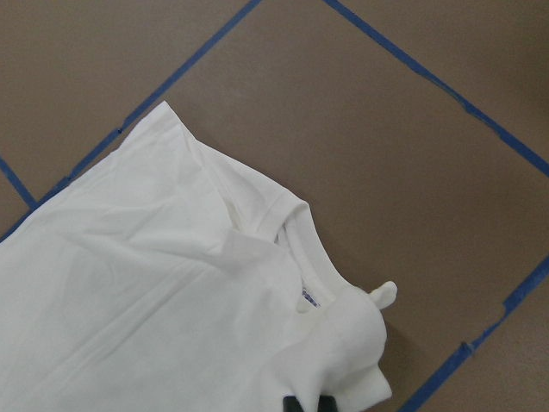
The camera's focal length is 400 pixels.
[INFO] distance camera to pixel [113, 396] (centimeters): 38
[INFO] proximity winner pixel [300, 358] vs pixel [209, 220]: pixel [300, 358]
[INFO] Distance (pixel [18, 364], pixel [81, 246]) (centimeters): 13
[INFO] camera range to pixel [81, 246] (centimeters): 41
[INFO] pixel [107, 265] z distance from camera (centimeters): 41
